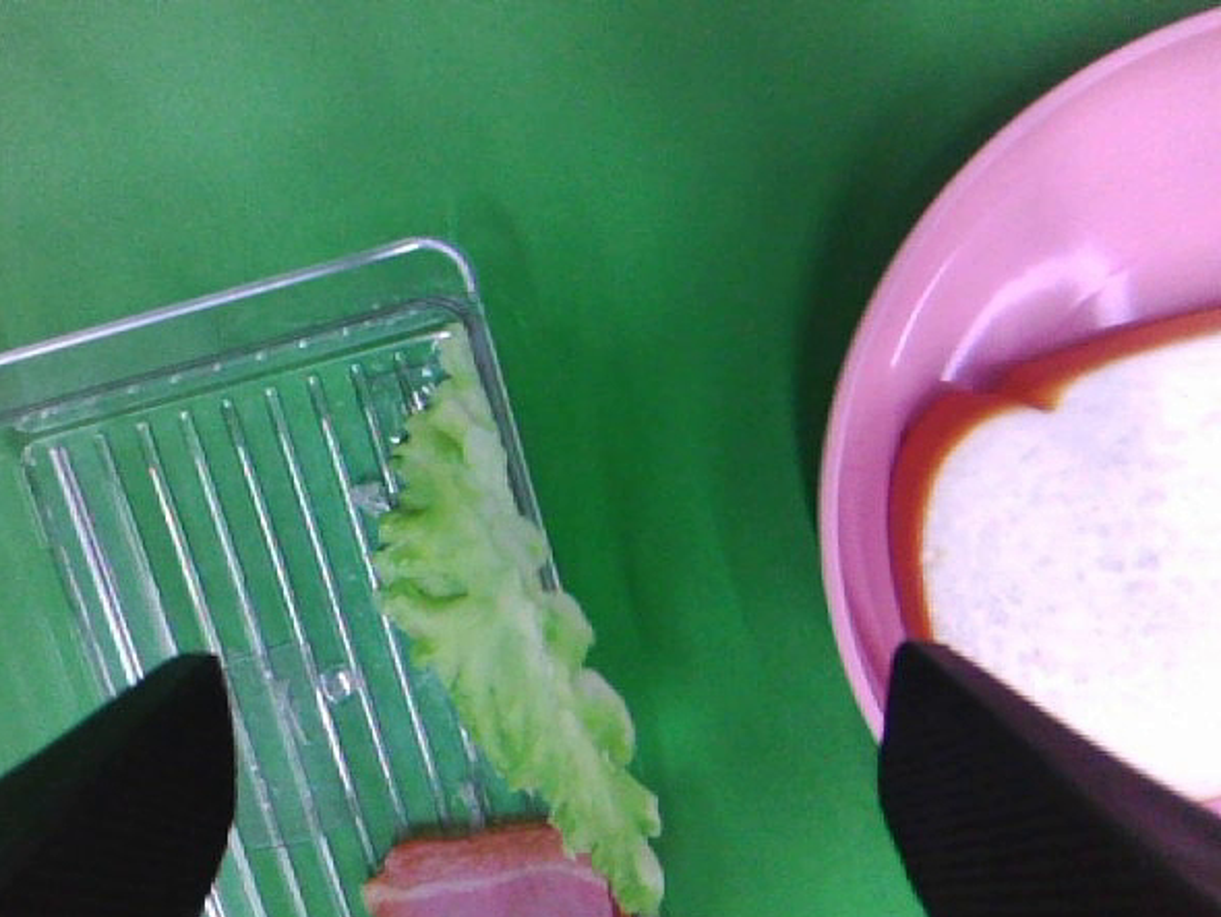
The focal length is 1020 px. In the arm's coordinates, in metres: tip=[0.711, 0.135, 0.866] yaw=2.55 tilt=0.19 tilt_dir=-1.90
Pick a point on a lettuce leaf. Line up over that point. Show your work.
Lettuce leaf: pixel (505, 640)
Spot straight below the gripper: (572, 487)
Offset right in the image ≈ -0.014 m
Offset up in the image ≈ -0.033 m
Image right, in the arm's axes = (cos(yaw), sin(yaw)) = (cos(2.55), sin(2.55)) = (-0.830, 0.558)
Image up, in the arm's axes = (-sin(yaw), cos(yaw)) = (-0.558, -0.830)
Move = offset right * image right + offset up * image up = -0.014 * (-0.830, 0.558) + (-0.033) * (-0.558, -0.830) = (0.030, 0.020) m
Goal = tip + move = (0.711, 0.135) + (0.030, 0.020) = (0.741, 0.155) m
Length of the move = sqrt(0.030^2 + 0.020^2) = 0.036 m
Lined up already (within 0.02 m)? 0.036 >= 0.02, so no
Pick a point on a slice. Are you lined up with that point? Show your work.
Slice: pixel (491, 911)
Spot straight below the gripper: (572, 487)
Offset right in the image ≈ -0.018 m
Offset up in the image ≈ -0.109 m
Image right, in the arm's axes = (cos(yaw), sin(yaw)) = (cos(2.55), sin(2.55)) = (-0.830, 0.558)
Image up, in the arm's axes = (-sin(yaw), cos(yaw)) = (-0.558, -0.830)
Move = offset right * image right + offset up * image up = -0.018 * (-0.830, 0.558) + (-0.109) * (-0.558, -0.830) = (0.076, 0.080) m
Goal = tip + move = (0.711, 0.135) + (0.076, 0.080) = (0.787, 0.215) m
Length of the move = sqrt(0.076^2 + 0.080^2) = 0.110 m
Lined up (within 0.02 m)? 0.110 >= 0.02, so no
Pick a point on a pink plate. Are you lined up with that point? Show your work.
Pink plate: pixel (1077, 228)
Spot straight below the gripper: (572, 487)
Offset right in the image ≈ 0.110 m
Offset up in the image ≈ 0.062 m
Image right, in the arm's axes = (cos(yaw), sin(yaw)) = (cos(2.55), sin(2.55)) = (-0.830, 0.558)
Image up, in the arm's axes = (-sin(yaw), cos(yaw)) = (-0.558, -0.830)
Move = offset right * image right + offset up * image up = 0.110 * (-0.830, 0.558) + 0.062 * (-0.558, -0.830) = (-0.126, 0.010) m
Goal = tip + move = (0.711, 0.135) + (-0.126, 0.010) = (0.585, 0.145) m
Length of the move = sqrt((-0.126)^2 + 0.010^2) = 0.126 m
Lined up (within 0.02 m)? 0.126 >= 0.02, so no
